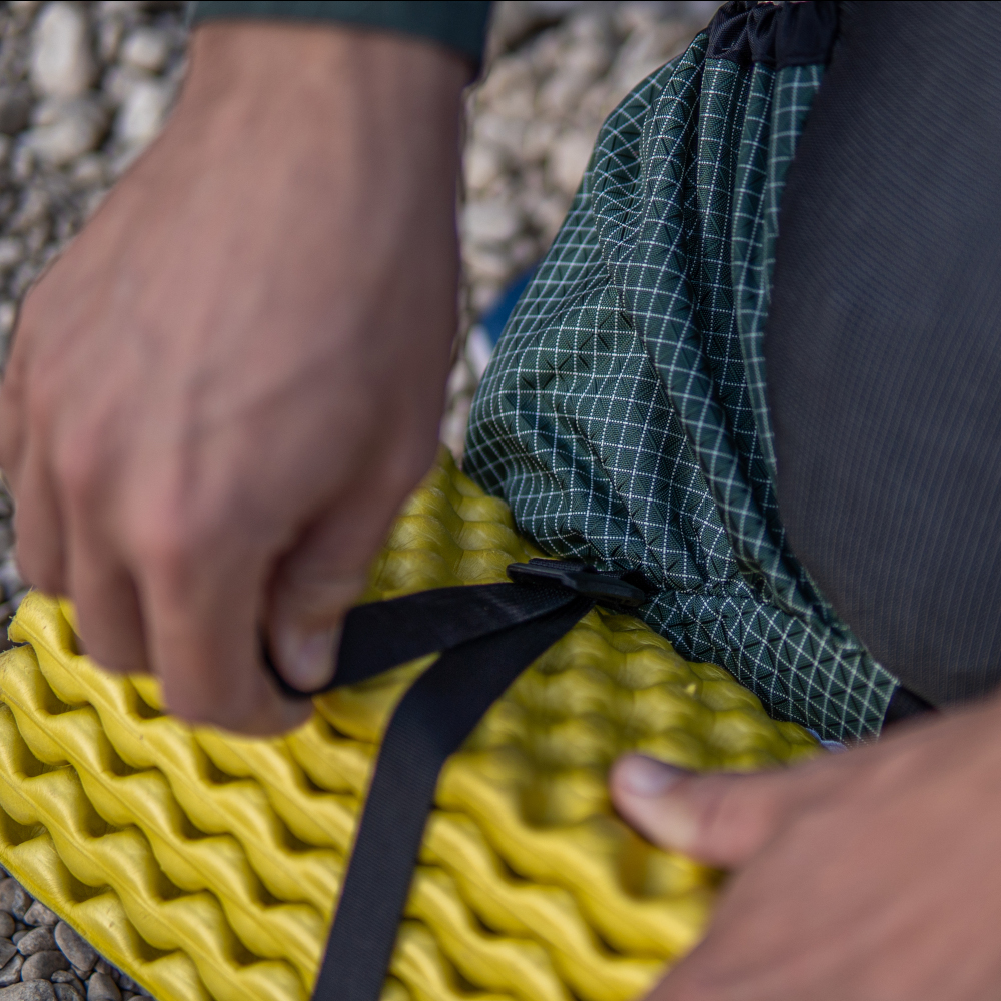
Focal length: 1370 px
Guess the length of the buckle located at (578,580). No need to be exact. About 32 mm, I think.
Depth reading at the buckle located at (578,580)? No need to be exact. Estimated at 305 mm.
